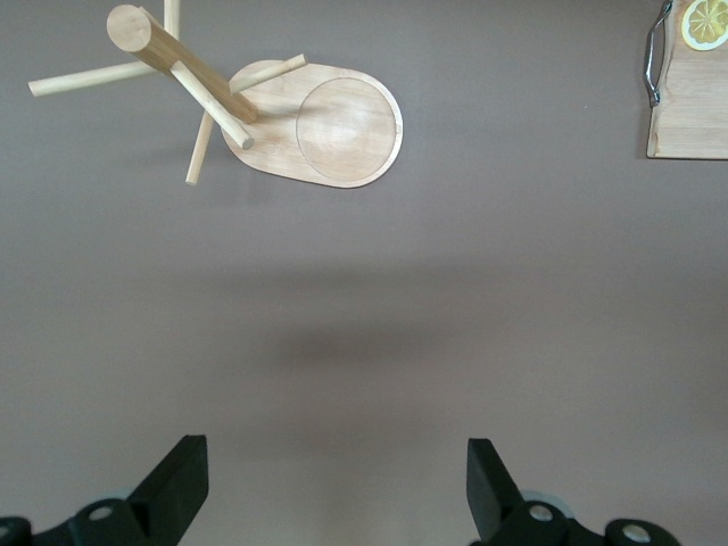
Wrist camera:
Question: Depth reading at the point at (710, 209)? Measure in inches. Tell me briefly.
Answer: The camera is 22.3 inches from the point at (710, 209).

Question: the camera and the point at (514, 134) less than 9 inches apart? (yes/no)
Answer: No.

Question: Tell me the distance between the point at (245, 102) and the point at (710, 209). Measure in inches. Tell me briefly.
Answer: I get 23.3 inches.

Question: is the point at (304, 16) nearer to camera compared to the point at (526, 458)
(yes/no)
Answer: Yes.

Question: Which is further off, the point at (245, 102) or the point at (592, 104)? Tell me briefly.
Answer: My answer is the point at (592, 104).

